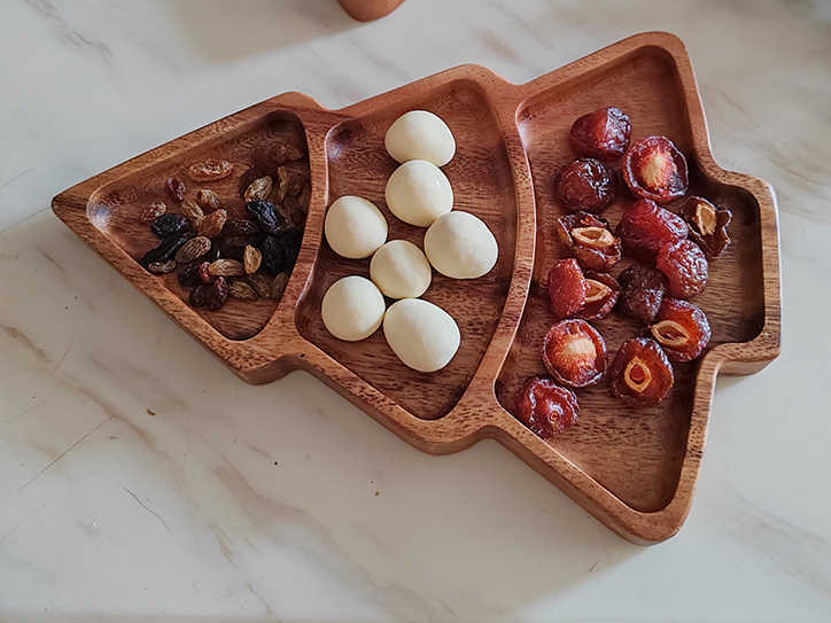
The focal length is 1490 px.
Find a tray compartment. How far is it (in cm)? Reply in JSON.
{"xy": [727, 295], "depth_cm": 61.8}
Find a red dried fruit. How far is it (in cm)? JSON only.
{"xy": [650, 230], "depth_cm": 61.3}
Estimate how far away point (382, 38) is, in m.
0.689
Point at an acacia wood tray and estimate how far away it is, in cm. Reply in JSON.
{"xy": [483, 308], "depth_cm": 61.3}
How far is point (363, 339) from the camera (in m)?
0.606
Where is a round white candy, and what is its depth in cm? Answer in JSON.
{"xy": [421, 334], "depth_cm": 59.1}
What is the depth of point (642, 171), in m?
0.627
